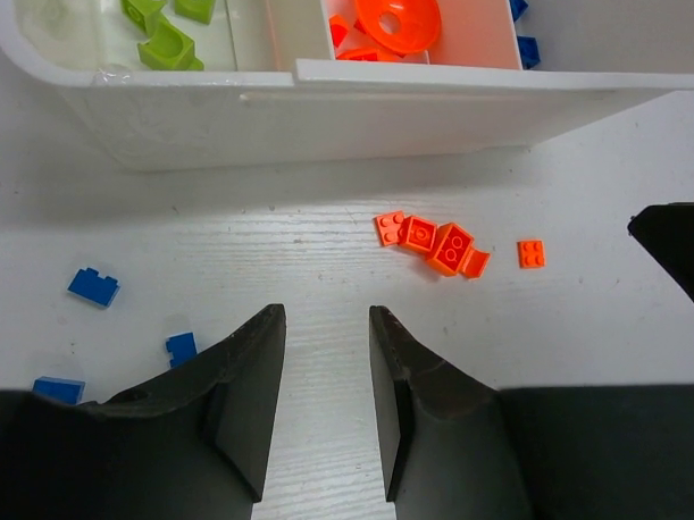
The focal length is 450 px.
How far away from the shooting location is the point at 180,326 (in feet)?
0.634

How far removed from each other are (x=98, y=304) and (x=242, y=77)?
119 millimetres

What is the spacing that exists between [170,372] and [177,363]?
0.103 m

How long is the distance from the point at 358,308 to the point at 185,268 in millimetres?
84

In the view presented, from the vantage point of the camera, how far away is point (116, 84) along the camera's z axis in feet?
0.359

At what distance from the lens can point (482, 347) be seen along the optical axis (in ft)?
0.805

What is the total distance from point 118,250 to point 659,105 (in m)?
0.374

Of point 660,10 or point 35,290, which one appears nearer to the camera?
point 35,290

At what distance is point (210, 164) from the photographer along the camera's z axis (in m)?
0.199

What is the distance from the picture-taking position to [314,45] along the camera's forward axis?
171 mm

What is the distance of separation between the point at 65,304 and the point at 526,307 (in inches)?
9.23

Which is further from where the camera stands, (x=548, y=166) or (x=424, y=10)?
(x=548, y=166)

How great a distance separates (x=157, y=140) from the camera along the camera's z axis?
0.510 ft

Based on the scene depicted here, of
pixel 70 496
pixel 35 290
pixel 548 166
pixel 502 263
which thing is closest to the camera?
pixel 70 496

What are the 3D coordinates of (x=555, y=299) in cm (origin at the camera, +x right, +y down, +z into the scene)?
(12.8, 2.4, 26.8)

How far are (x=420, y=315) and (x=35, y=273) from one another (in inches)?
6.91

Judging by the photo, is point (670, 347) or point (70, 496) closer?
point (70, 496)

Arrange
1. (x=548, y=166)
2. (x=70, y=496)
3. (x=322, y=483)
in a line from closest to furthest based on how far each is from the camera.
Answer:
(x=70, y=496), (x=322, y=483), (x=548, y=166)

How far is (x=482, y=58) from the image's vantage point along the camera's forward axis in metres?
0.209

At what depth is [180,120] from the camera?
141 millimetres

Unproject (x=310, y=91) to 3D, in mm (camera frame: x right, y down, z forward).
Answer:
(-11, -50, 133)

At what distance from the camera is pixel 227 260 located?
8.03 inches

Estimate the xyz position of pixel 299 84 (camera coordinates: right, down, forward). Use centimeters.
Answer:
(-1.3, -5.0, 12.6)
